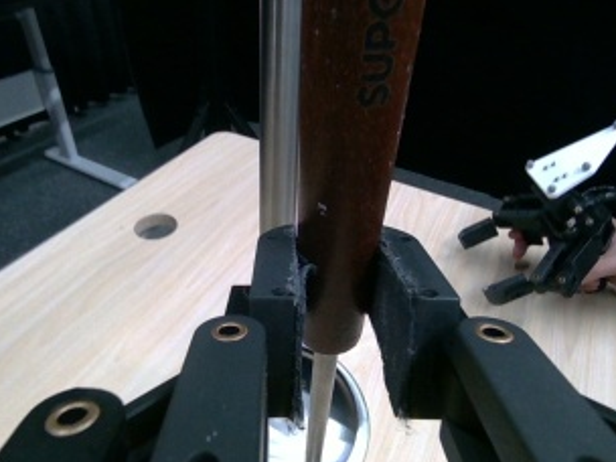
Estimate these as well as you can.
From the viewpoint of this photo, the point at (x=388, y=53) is 69 mm away.
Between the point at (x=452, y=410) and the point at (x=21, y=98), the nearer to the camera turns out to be the point at (x=452, y=410).
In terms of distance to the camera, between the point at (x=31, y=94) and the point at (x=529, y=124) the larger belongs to the point at (x=31, y=94).
